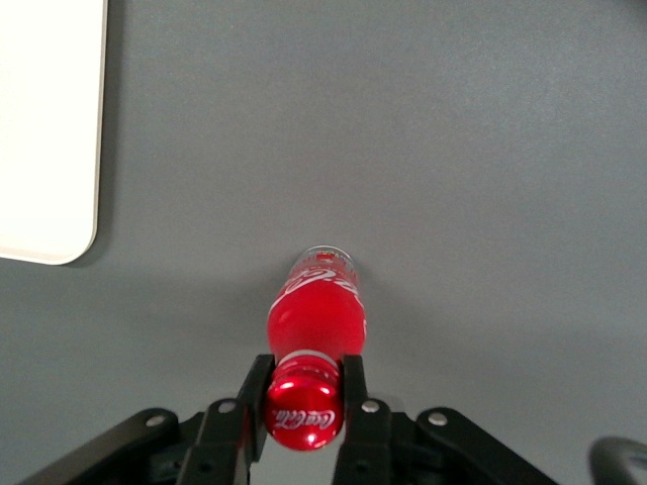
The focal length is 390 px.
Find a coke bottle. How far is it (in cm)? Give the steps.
Location: (315, 320)
Edge pixels: (270, 346), (361, 349)
Size in pixels = √((361 - 270)² + (349 - 346)²) = 91 px
Physical size ≈ 4.0 cm
Depth = focal length × physical size / size in pixels = 390 × 4.0 / 91 = 17.1 cm
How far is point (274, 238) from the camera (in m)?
0.30
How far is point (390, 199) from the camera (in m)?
0.29
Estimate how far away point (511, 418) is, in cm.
32.4
